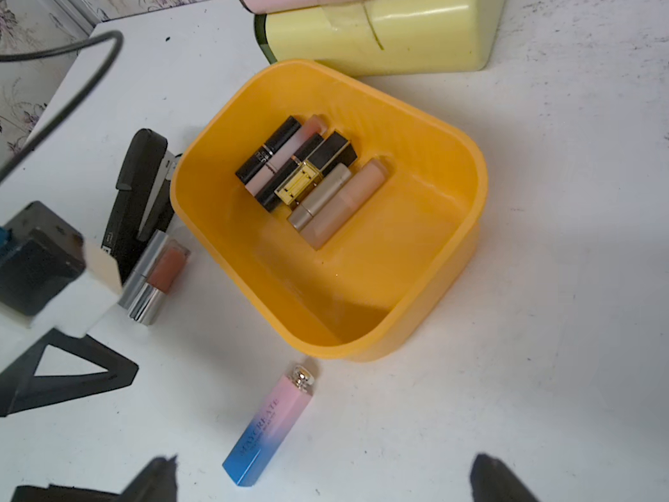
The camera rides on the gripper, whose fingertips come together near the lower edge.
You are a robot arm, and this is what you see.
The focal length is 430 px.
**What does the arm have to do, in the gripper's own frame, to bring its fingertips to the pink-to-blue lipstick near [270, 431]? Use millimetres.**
Left 32 mm / down 151 mm / forward 141 mm.

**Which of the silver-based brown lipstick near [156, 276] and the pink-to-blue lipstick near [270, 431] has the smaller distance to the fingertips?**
The pink-to-blue lipstick.

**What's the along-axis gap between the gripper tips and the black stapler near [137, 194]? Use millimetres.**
~331 mm.

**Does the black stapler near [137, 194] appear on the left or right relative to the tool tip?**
Left.

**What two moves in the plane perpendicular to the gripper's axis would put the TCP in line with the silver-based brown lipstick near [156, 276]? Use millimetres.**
Left 150 mm / down 122 mm.

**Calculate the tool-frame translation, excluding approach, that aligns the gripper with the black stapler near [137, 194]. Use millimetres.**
Left 179 mm / down 67 mm.

